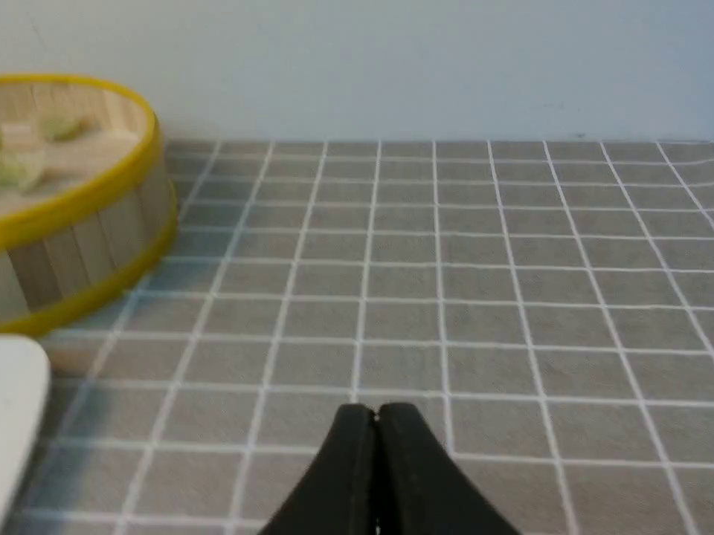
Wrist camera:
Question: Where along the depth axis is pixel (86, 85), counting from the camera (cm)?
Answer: Approximately 52 cm

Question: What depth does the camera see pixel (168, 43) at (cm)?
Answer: Approximately 57 cm

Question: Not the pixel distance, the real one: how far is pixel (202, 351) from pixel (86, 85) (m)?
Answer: Approximately 0.27 m

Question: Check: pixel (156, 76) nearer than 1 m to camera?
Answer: Yes

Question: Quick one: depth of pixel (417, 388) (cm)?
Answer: Approximately 34 cm

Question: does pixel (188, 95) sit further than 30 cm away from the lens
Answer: Yes

